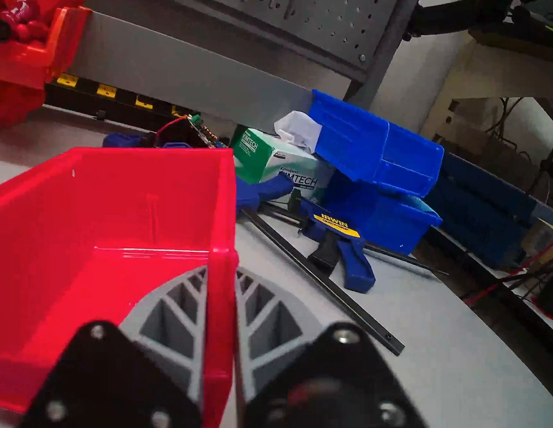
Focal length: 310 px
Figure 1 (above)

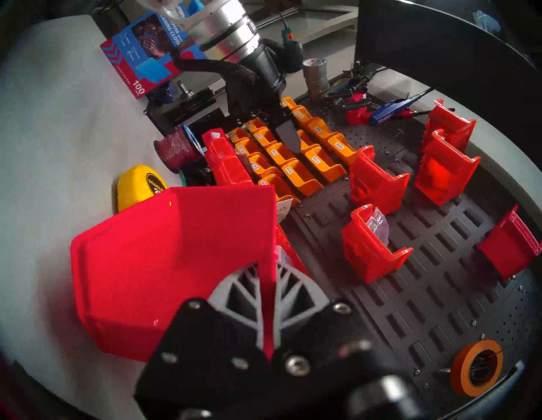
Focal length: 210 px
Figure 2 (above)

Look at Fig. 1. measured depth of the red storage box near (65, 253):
16.2 centimeters
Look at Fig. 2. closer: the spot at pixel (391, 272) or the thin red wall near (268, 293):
the thin red wall near (268, 293)
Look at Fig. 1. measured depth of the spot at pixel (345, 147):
39.4 centimeters
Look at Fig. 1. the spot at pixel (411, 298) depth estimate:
36.0 centimeters
